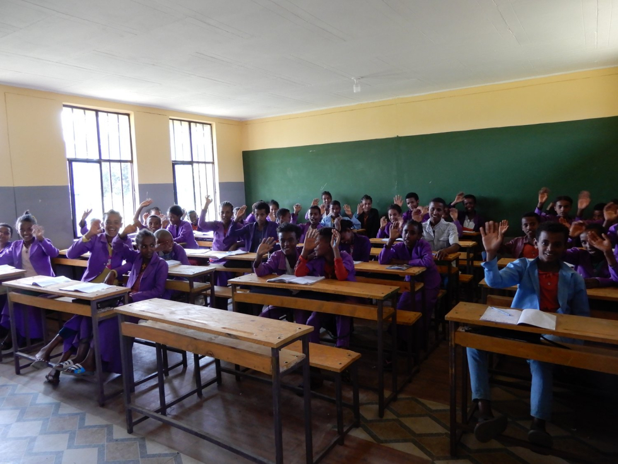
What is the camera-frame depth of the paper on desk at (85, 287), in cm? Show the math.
Opposite edges: (62, 288), (108, 288)
Physical span across the line of sight: about 33.7 cm
Span in pixels = 108 - 62 = 46 px
Focal length: about 420 px
Distance = focal length * physical span / span in pixels = 420 * 33.7 / 46 = 307.7 cm
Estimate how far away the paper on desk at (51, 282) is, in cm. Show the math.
Opposite edges: (32, 285), (67, 277)
Physical span across the line of sight: about 29.4 cm
Span in pixels = sqrt((67 - 32)^2 + (285 - 277)^2) = 36 px
Distance = focal length * physical span / span in pixels = 420 * 29.4 / 36 = 343.0 cm
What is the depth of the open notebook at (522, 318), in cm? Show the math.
Opposite edges: (483, 313), (556, 322)
Physical span across the line of sight: about 36.5 cm
Span in pixels = sqrt((556 - 483)^2 + (322 - 313)^2) = 74 px
Distance = focal length * physical span / span in pixels = 420 * 36.5 / 74 = 207.2 cm
